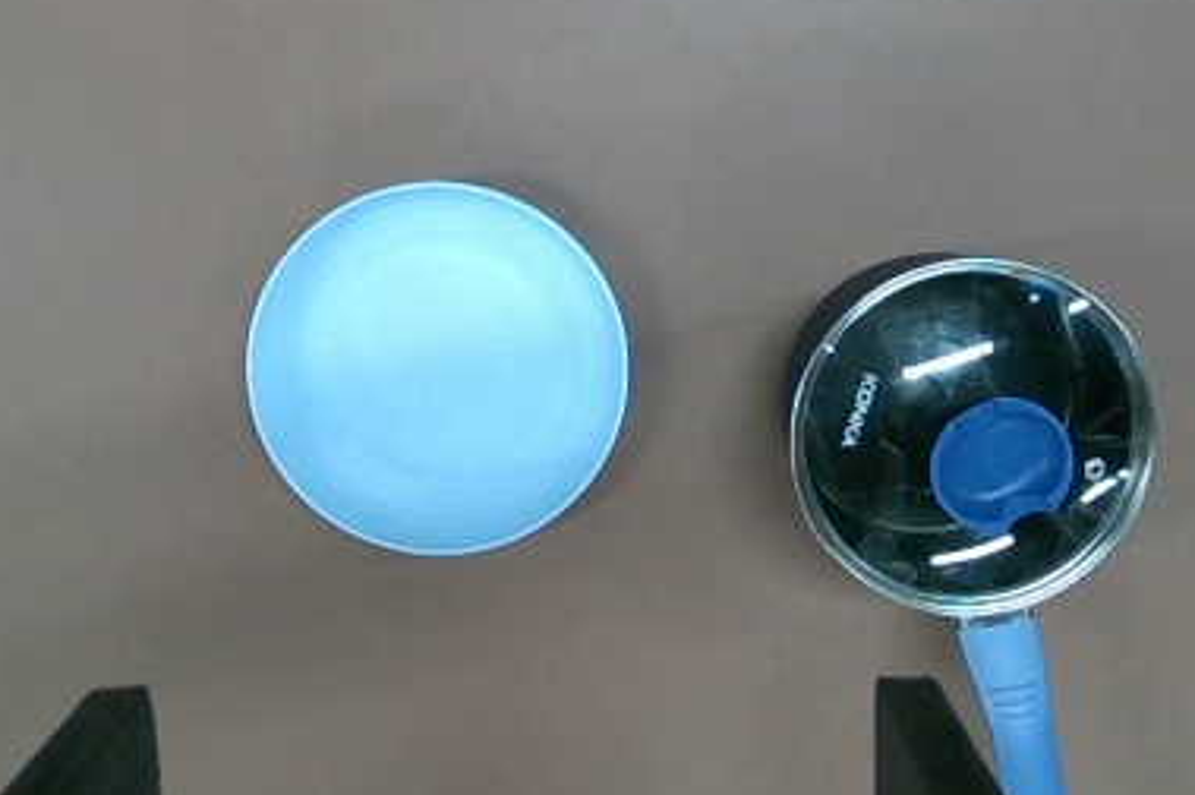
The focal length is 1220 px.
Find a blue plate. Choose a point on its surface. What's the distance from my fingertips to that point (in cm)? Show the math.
Where the fingertips would meet: pixel (517, 705), depth: about 16.4 cm
Blue plate: pixel (439, 373), depth: about 65.9 cm
Ahead = object depth - fingertip depth = 65.9 - 16.4 = 49.5 cm
Right of the fingertips: about -7.4 cm
Down from the fingertips: about 0.1 cm
Straight-line distance = sqrt(ahead^2 + right^2 + down^2) = sqrt(49.5^2 + (-7.4)^2 + 0.1^2) = 50.1 cm
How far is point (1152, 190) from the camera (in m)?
0.64
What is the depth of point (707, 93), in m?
0.65
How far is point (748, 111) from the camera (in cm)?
64.4
